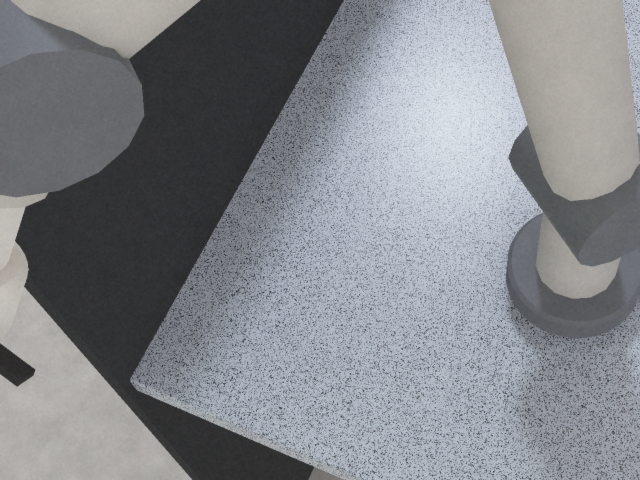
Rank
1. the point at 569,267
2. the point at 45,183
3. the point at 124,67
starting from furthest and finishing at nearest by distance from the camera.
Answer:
the point at 569,267, the point at 45,183, the point at 124,67

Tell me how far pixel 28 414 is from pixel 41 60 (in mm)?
1615

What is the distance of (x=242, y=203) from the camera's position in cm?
108.1

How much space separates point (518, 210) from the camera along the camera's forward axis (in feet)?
3.399

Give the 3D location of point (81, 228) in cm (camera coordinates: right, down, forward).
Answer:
(-19.4, -0.9, 82.3)

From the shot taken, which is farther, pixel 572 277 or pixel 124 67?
pixel 572 277

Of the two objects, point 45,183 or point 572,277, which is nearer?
point 45,183

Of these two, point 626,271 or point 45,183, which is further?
point 626,271

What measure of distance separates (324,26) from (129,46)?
0.719 m

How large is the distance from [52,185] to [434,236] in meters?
0.579

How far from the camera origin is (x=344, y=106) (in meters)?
1.125

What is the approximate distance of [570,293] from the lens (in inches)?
36.92

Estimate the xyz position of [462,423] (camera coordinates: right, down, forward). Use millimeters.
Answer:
(132, 170, 937)

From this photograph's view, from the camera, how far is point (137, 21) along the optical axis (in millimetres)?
457

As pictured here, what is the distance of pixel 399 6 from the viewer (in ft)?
3.882

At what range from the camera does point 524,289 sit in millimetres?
956

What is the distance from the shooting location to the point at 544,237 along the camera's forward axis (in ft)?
2.944

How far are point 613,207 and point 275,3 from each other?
430 millimetres

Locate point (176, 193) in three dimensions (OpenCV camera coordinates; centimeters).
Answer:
(-13.6, -4.4, 96.0)

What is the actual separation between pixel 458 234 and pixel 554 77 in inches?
16.77

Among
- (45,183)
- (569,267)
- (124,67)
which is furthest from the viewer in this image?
(569,267)

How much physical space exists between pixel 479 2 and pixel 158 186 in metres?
0.473

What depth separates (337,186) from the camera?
1.076m
